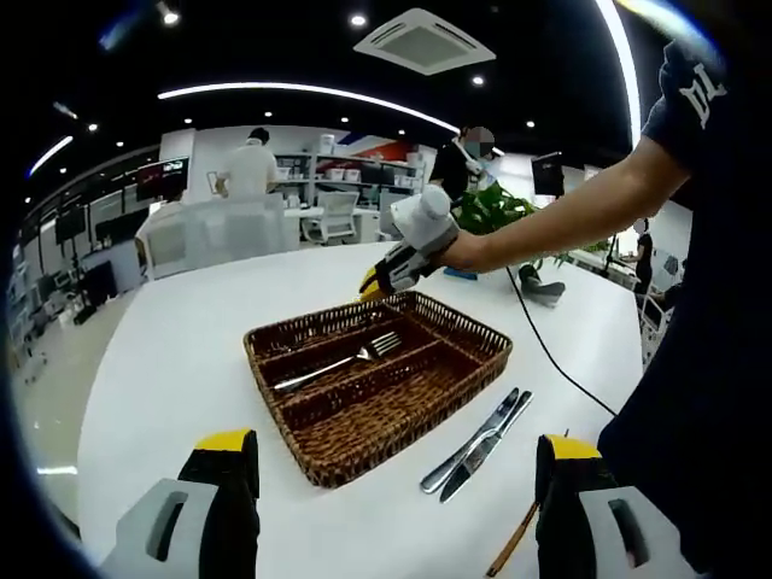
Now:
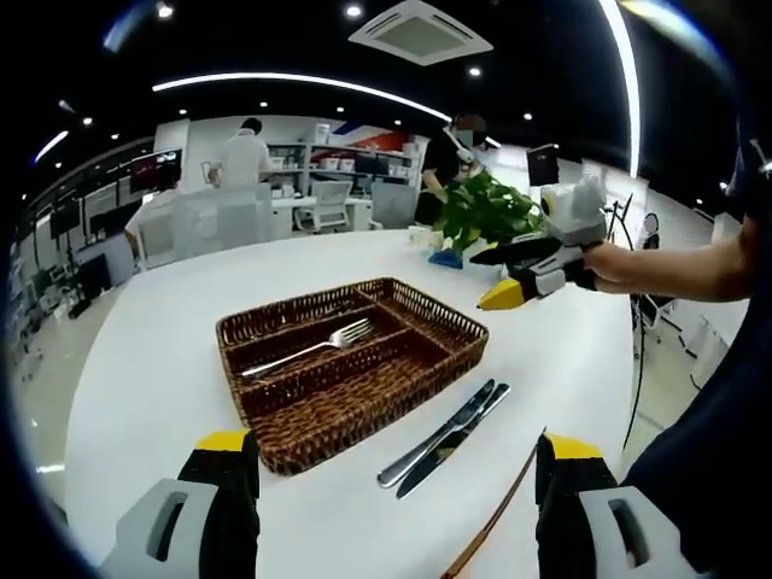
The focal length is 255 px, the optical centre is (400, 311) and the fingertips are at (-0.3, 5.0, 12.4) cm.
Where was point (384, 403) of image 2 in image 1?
[425, 413]
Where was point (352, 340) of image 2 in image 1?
[382, 353]
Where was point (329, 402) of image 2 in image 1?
[367, 414]
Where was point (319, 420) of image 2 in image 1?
[358, 432]
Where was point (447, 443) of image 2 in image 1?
[481, 449]
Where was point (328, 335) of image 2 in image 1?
[358, 348]
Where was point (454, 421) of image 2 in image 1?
[485, 428]
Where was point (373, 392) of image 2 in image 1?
[408, 403]
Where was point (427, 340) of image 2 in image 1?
[456, 351]
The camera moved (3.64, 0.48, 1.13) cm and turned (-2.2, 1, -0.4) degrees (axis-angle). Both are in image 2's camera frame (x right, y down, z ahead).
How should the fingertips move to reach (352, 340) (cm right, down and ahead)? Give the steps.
Same point in image 1: (382, 353)
Lens distortion: small
With the camera's turn undone = (382, 353) rotated by (2.2, -1, 0.4) degrees = (377, 343)
Shift in x = 377 - 352 = 25 px
Pixels from centre = 377 - 400 = -23 px
Depth = (focal length × move right - pixels from centre × move ahead) / shift = (255 × 3.64 - (-23) × 1.13) / 25 = (928.2 - (-25.99)) / 25 = 954.19 / 25 = 38.2 cm
Right of the camera = (x - centre x) × depth / focal length = (352 - 400) × 38.2 / 255 = -7.2 cm
Down from the camera = (y - centre y) × depth / focal length = (340 - 311) × 38.2 / 255 = 4.3 cm
From the fingertips = (right, down, depth) - fingertips = (-7.2, 4.3, 38.2) - (-0.3, 5.0, 12.4) = (-6.9, -0.7, 25.8) cm
Between the fingers? no
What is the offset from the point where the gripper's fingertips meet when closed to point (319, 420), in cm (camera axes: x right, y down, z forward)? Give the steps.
Same point in image 1: (358, 432)
Lens distortion: too large to triangulate
Depth by eye ≈ 24.9 cm
Right of the camera ≈ -8.8 cm
Down from the camera ≈ 11.8 cm
From the fingertips = (right, down, depth) - fingertips = (-8.8, 11.8, 24.9) - (-0.3, 5.0, 12.4) = (-8.5, 6.8, 12.5) cm
Between the fingers? no
